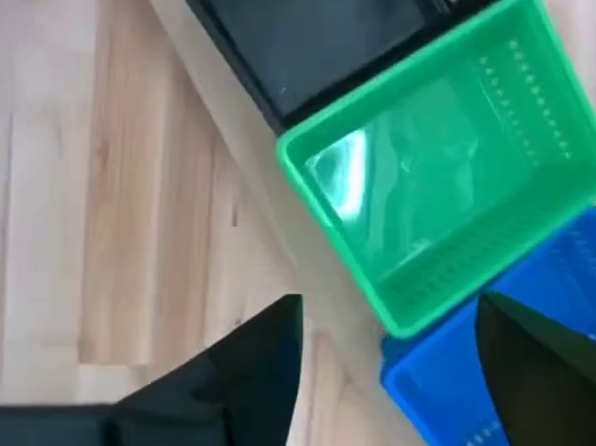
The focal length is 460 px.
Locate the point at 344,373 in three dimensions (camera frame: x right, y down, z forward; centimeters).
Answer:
(3.6, 11.5, 34.1)

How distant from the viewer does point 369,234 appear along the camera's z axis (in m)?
0.306

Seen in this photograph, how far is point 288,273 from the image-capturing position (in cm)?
33.2

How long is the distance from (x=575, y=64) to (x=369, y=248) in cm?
24.4

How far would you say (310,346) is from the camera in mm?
335

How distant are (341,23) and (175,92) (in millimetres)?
122

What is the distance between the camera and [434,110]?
0.306m

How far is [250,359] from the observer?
0.231 ft

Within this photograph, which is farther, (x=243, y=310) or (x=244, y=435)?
(x=243, y=310)

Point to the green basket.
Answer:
[448,235]

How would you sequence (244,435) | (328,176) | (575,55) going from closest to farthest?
(244,435) → (328,176) → (575,55)

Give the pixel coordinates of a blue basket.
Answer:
(582, 291)

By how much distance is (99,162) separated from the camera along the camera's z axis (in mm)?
312

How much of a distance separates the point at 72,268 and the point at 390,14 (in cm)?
27.4

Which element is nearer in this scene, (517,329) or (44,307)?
(517,329)

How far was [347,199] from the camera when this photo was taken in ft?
0.994

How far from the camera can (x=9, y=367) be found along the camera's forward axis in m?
0.307

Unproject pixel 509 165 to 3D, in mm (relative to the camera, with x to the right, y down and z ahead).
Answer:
(150, -41, 310)

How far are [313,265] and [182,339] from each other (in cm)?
10.6
